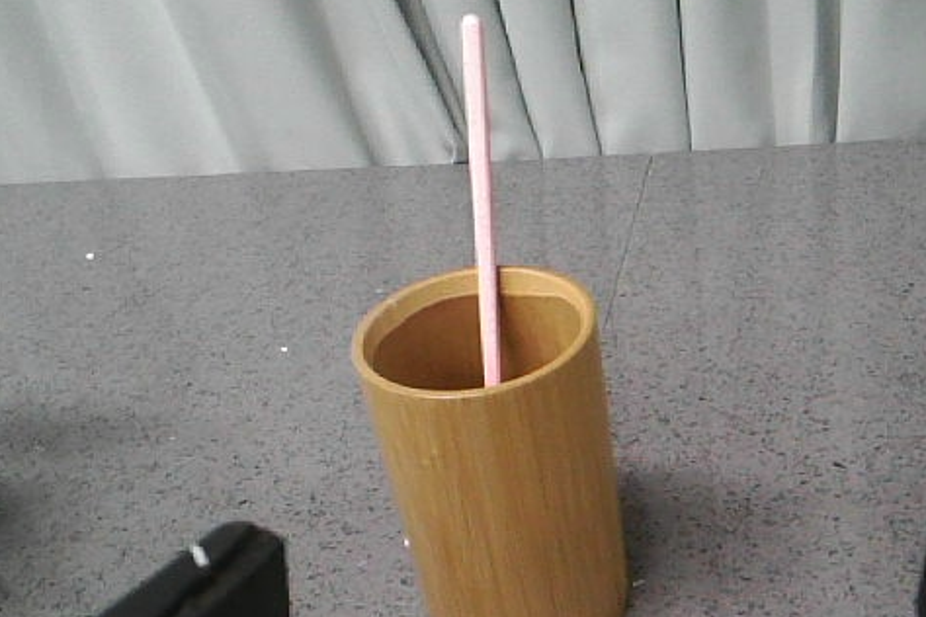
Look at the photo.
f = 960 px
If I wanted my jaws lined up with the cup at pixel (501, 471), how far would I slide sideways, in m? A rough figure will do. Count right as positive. -0.03
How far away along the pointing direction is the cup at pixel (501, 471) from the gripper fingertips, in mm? 168
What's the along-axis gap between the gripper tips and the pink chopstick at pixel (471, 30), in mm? 255
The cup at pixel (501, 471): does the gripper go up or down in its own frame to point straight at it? down
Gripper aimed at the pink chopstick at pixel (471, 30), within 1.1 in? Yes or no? no
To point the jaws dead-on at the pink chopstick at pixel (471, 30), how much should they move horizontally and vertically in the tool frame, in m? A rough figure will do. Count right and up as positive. -0.04, 0.05
